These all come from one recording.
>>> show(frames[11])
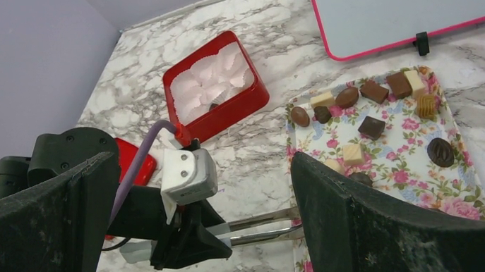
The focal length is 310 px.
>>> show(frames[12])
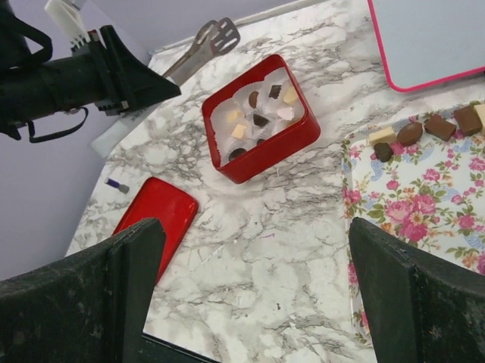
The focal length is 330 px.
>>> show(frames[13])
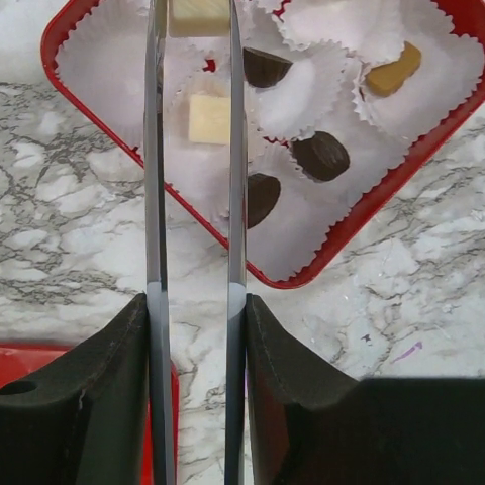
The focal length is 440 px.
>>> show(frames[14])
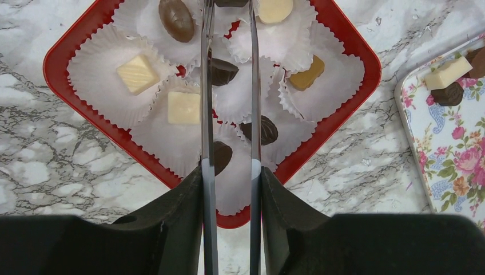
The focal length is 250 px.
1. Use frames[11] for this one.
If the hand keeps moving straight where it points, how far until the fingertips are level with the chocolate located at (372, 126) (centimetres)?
17.9 cm
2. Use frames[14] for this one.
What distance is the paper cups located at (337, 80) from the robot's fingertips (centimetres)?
14.9 cm
